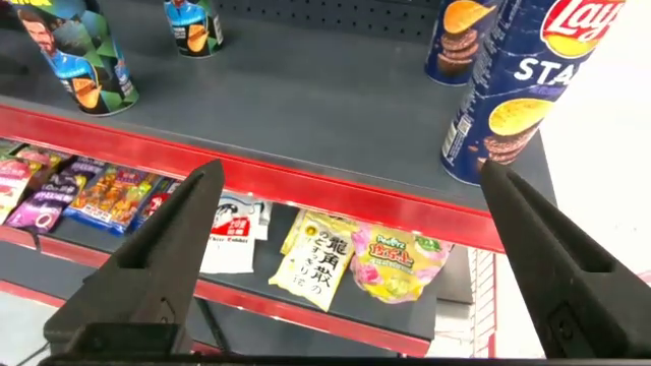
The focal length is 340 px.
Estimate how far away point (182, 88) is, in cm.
41.4
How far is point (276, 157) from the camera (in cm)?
33.8
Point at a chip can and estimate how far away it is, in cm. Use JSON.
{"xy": [547, 32], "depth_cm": 20.4}
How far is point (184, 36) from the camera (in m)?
0.436
